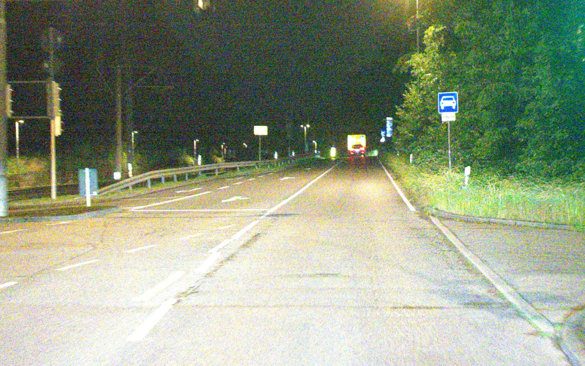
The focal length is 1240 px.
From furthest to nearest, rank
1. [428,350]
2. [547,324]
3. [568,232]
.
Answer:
[568,232]
[547,324]
[428,350]

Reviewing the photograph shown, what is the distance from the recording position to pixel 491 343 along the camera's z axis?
10.3 meters

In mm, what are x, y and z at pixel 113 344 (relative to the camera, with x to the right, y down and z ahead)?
(-1436, 1283, 9964)

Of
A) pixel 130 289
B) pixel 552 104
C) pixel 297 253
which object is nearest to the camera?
pixel 130 289

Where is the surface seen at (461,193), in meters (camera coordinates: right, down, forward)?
(3.90, 0.25, 28.71)

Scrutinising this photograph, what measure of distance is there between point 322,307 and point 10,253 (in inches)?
307

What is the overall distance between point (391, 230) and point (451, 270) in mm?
8283

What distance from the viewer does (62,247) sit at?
65.6 ft

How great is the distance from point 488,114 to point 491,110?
1011 millimetres

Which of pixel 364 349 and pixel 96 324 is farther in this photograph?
pixel 96 324

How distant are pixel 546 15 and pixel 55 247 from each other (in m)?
17.9

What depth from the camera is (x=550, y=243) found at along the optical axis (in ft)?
70.0

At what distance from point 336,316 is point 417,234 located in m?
11.7

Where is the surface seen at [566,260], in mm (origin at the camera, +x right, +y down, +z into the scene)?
(4027, 1122, 18216)

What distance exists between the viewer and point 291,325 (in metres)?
11.4

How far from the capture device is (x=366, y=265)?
17.2 meters

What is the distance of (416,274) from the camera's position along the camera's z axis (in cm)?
1613

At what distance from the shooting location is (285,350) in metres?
9.82

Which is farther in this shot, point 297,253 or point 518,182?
point 518,182

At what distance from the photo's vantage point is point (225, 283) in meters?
15.0

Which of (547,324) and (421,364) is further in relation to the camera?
(547,324)

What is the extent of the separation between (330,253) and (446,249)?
2.11 metres

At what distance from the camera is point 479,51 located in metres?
43.4
